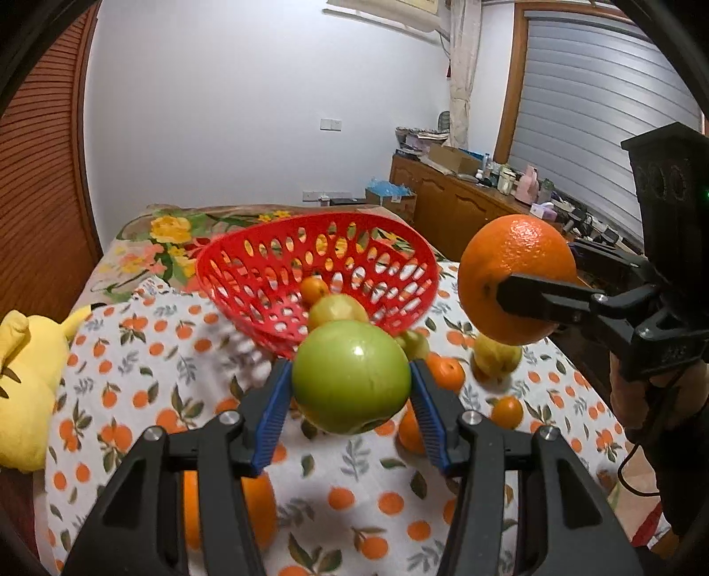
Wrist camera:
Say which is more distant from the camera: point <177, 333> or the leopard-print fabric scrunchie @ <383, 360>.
Can't see any leopard-print fabric scrunchie.
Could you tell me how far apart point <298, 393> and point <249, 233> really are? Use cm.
Roughly 26.7cm.
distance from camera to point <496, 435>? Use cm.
Roughly 6.6cm.
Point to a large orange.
<262, 505>
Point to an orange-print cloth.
<133, 355>
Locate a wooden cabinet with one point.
<461, 204>
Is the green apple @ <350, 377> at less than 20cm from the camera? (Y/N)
Y.
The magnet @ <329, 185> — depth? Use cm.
Not in this picture.
